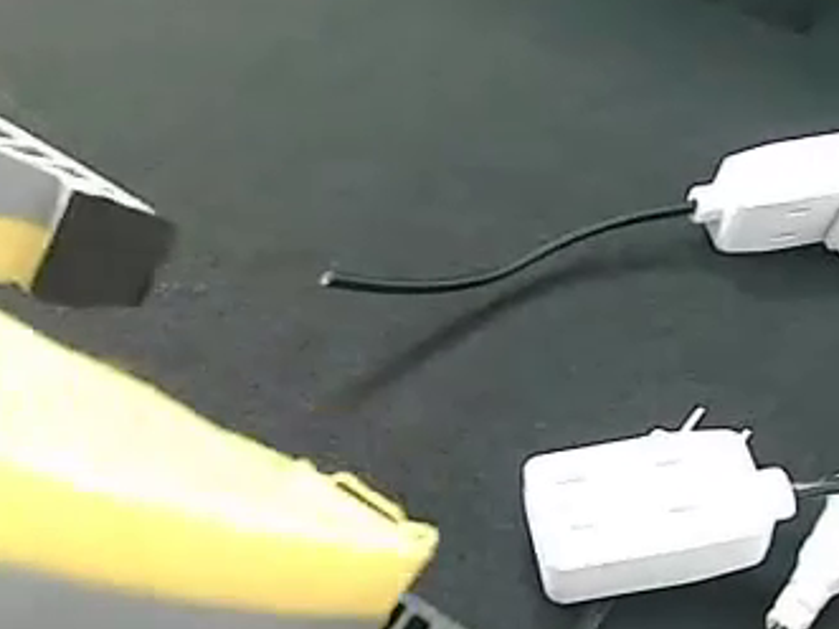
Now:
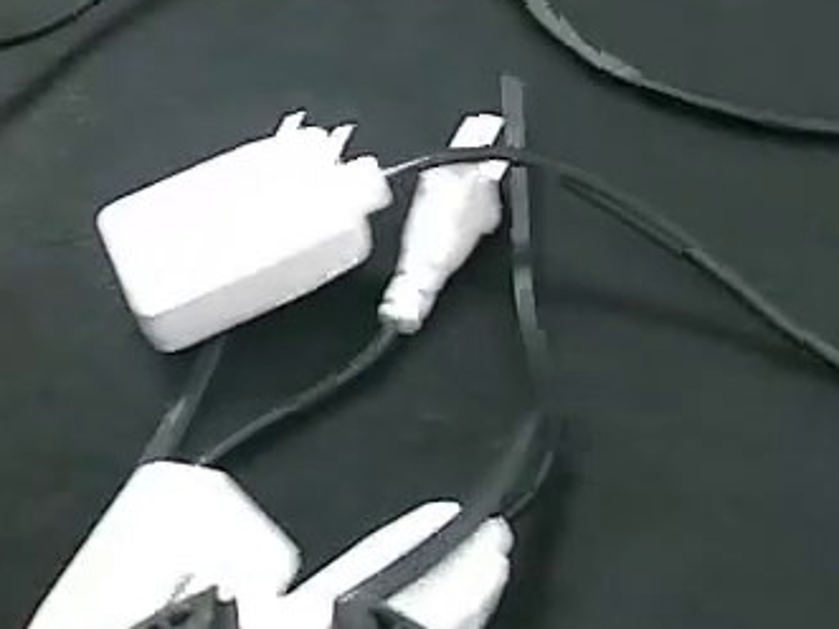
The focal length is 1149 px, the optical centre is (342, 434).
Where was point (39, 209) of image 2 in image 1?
[450, 439]
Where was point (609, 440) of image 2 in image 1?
out of view
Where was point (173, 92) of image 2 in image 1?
[583, 360]
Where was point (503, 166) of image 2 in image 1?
out of view
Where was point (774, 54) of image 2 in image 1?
out of view
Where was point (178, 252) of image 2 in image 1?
[597, 516]
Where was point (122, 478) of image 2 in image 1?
out of view
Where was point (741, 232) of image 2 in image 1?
out of view
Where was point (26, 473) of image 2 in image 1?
out of view
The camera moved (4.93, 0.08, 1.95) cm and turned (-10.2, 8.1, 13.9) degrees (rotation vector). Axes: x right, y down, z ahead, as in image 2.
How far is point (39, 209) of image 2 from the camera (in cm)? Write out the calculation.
Same point in image 1: (450, 439)
Lens distortion: small
Corrected for the turn = (450, 439) rotated by (10.2, -8.1, -13.9) degrees = (262, 228)
Disparity in x = 262 − 39 = 223 px
Pixels from centre = 262 − 342 = -80 px
Depth = (focal length × move right − pixels from centre × move ahead) ÷ disparity = (1149 × 4.93 − (-80) × 1.95) ÷ 223 = (5664.57 − (-156)) ÷ 223 = 5820.57 ÷ 223 = 26.1 cm
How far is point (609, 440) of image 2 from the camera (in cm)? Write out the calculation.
Same point in image 1: out of view, so can't triangulate
Depth by eye ≈ 23.4 cm
